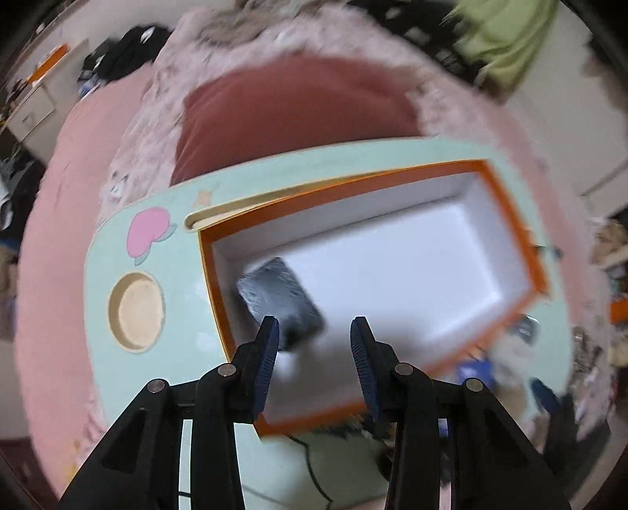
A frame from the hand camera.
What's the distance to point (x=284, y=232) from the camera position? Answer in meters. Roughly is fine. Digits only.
0.18
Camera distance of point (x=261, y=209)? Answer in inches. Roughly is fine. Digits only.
6
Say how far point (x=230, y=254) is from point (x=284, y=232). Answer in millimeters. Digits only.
43
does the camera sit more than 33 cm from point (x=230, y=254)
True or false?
False
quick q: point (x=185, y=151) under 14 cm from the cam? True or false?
False
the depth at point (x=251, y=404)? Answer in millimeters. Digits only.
68
